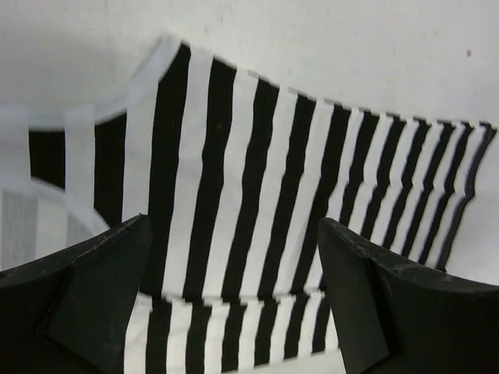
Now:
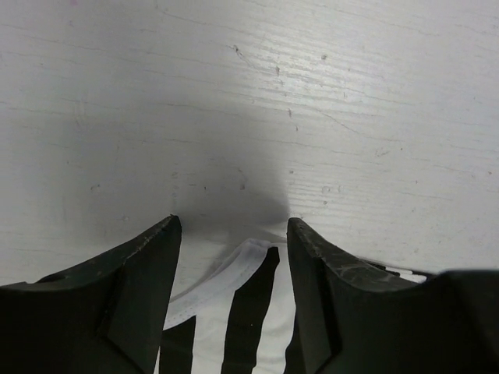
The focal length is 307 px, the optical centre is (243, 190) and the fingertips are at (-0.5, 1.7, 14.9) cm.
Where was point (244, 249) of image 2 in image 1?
[163, 42]
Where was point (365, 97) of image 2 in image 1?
out of view
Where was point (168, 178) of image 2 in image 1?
out of view
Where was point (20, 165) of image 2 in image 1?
out of view
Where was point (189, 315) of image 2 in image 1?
[121, 108]
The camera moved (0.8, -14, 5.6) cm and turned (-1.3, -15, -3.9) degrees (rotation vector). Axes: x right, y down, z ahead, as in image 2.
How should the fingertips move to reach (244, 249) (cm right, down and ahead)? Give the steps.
Match in image 1: (163, 42)
Lens distortion: small
Corrected for the turn = (163, 42) rotated by (1.3, 15, 3.9) degrees = (255, 35)
Disparity in y = 35 - 249 = -214 px
Pixels from centre = 35 - 190 = -155 px
Depth = (focal length * move down - pixels from centre * move ahead) / disparity = (307 * (-14) - (-155) * 5.6) / (-214) = (-4298 - (-868)) / (-214) = -3430 / (-214) = 16.0 cm
Right of the camera = (x - centre x) * depth / focal length = (244 - 243) * 16.0 / 307 = 0.1 cm
Down from the camera = (y - centre y) * depth / focal length = (249 - 190) * 16.0 / 307 = 3.1 cm
Offset = (right, down, depth) - fingertips = (0.1, 3.1, 16.0) - (-0.5, 1.7, 14.9) = (0.6, 1.4, 1.1) cm
If I closed now, would that point be between the fingertips? maybe
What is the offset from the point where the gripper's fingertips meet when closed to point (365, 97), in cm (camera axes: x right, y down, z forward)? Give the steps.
Match in image 1: out of view, so can't triangulate
Depth: about 13.6 cm
Right of the camera = (x - centre x) * depth / focal length = (365 - 243) * 13.6 / 307 = 5.4 cm
Down from the camera = (y - centre y) * depth / focal length = (97 - 190) * 13.6 / 307 = -4.1 cm
Offset = (right, down, depth) - fingertips = (5.4, -4.1, 13.6) - (-0.5, 1.7, 14.9) = (5.9, -5.8, -1.3) cm
If I closed now, would that point be between the fingertips? no
